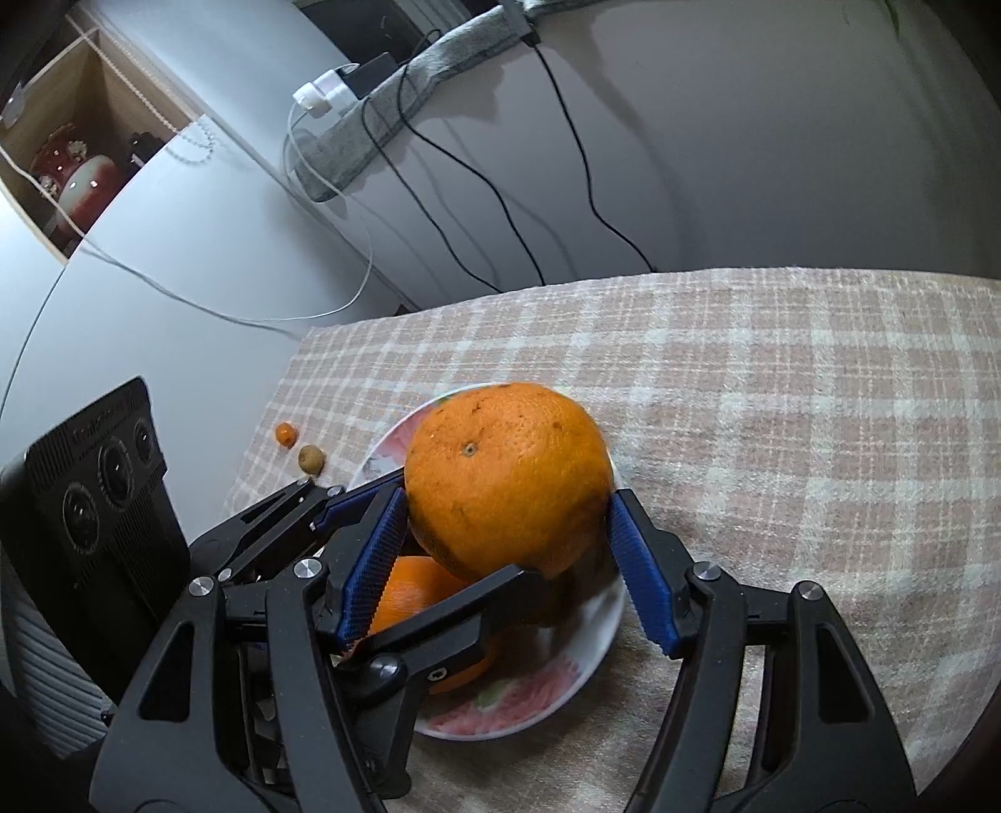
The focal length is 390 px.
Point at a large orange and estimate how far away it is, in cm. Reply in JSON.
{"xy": [505, 469], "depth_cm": 10.3}
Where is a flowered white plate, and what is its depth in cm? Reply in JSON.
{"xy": [543, 665], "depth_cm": 12.5}
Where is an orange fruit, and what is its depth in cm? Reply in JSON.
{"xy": [418, 583], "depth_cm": 13.4}
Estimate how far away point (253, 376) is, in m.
0.48
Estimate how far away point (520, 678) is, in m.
0.13
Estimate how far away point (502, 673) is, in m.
0.14
